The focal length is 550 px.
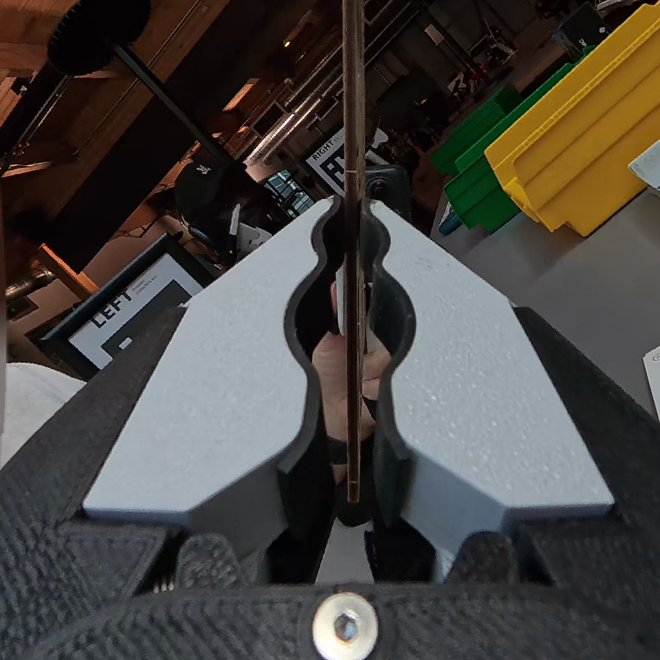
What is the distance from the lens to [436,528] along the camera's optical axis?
7.6 cm

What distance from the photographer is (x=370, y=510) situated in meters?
0.41

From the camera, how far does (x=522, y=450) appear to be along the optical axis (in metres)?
0.07

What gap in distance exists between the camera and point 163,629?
0.06 m

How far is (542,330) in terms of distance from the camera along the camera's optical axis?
3.52 inches

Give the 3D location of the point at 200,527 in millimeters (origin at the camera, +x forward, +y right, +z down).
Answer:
(69, -15, 22)

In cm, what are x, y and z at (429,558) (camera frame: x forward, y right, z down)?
(29.7, 5.2, 11.2)

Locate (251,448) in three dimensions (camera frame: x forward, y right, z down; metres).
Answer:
(0.075, -0.010, 0.014)

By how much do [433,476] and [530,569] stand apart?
14 millimetres

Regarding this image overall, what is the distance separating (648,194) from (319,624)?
0.51 m

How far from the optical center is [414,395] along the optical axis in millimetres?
80

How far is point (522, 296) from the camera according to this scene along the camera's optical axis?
512mm

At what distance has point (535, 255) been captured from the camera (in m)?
0.56

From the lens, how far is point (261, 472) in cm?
7.2
